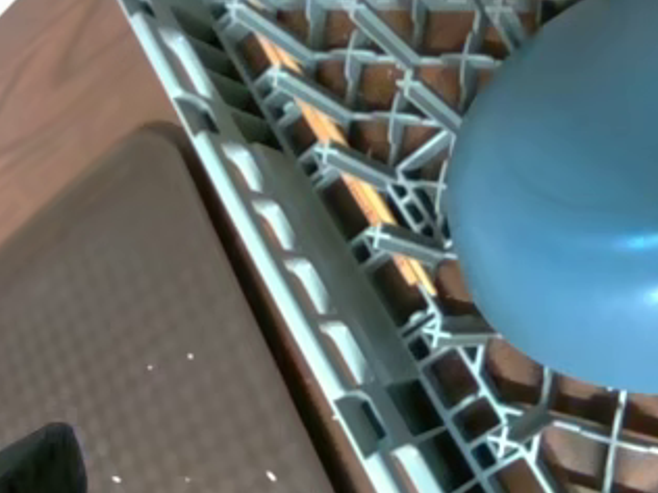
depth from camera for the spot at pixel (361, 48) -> 42.0 cm
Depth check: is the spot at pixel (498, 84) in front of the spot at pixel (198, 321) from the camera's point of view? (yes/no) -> Yes
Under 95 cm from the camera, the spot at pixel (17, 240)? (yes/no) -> Yes
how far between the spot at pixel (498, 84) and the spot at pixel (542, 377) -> 16.4 cm
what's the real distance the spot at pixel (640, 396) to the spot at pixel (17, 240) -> 48.4 cm
